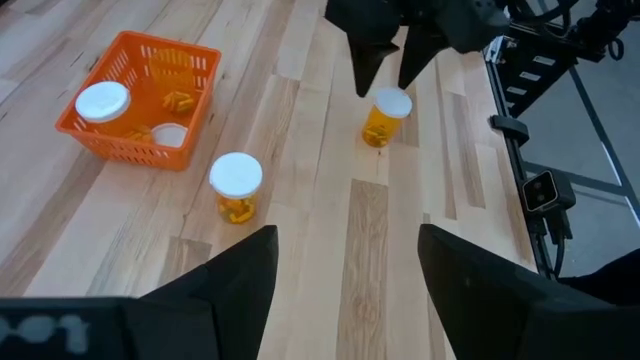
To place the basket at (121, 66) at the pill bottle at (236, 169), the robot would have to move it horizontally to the right in the image.
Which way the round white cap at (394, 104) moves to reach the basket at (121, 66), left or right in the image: left.
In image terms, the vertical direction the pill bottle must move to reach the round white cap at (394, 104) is up.
